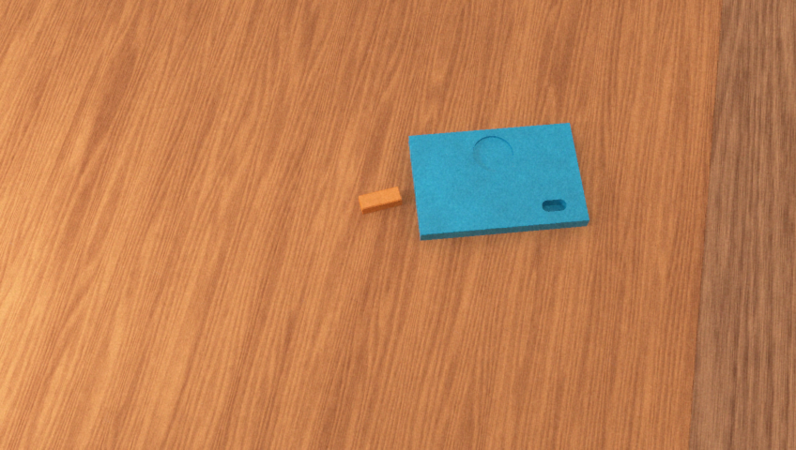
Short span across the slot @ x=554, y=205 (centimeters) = 1.6 centimeters
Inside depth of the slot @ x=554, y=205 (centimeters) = 1.6 centimeters
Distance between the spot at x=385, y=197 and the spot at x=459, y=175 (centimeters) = 9.9 centimeters
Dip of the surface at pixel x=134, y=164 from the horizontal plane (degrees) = 0°
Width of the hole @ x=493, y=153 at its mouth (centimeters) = 5.2 centimeters
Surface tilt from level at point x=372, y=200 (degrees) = 1°
